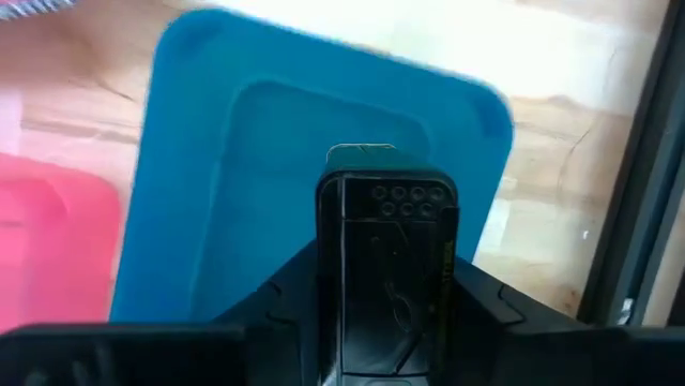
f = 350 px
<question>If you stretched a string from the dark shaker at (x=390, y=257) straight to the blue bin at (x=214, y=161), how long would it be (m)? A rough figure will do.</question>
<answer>0.14 m</answer>
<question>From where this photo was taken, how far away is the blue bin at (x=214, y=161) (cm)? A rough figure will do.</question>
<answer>19 cm</answer>
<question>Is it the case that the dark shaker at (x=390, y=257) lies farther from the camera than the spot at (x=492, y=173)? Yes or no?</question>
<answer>No</answer>
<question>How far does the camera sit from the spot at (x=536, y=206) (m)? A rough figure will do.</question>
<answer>0.20 m</answer>
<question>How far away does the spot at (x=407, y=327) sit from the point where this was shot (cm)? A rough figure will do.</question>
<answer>8 cm</answer>
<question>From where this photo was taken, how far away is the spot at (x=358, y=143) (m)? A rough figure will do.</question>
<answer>0.19 m</answer>
